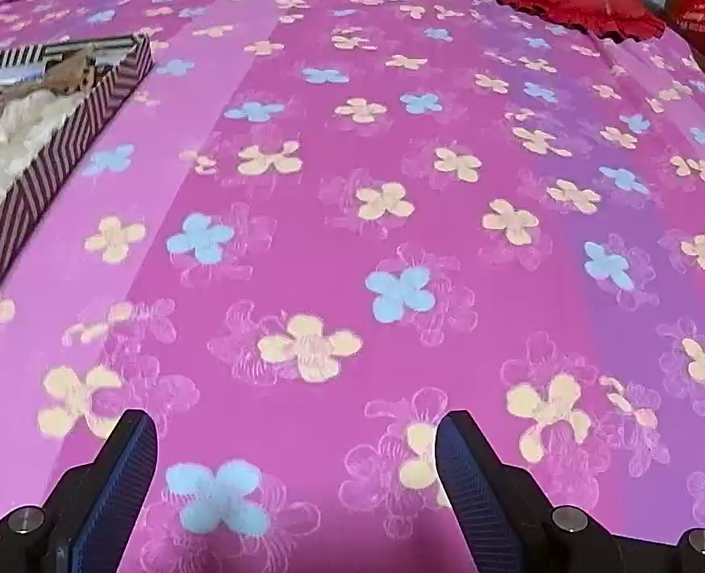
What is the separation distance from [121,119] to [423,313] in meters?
0.293

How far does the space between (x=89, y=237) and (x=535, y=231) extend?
0.916 feet

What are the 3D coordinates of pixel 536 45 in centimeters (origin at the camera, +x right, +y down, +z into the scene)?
(25.2, -31.5, 57.4)

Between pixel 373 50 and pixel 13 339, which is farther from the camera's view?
pixel 373 50

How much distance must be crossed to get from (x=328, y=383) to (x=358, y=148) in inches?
7.59

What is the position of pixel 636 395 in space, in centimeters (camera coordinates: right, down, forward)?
(15.2, 5.5, 22.8)

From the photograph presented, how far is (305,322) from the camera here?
242 millimetres

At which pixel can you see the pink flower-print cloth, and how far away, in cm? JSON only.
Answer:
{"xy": [365, 243], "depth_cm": 28.4}

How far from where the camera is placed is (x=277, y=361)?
22.6cm

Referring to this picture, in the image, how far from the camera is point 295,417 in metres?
0.207

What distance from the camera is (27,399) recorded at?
0.194 meters

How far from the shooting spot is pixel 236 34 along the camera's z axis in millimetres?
502

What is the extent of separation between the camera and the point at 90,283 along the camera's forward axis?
0.245m

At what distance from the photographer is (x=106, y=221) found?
0.278 meters

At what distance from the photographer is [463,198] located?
32.1 centimetres

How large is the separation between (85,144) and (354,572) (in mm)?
336

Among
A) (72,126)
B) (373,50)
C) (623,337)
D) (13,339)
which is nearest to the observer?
(13,339)

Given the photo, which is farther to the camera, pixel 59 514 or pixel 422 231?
pixel 422 231
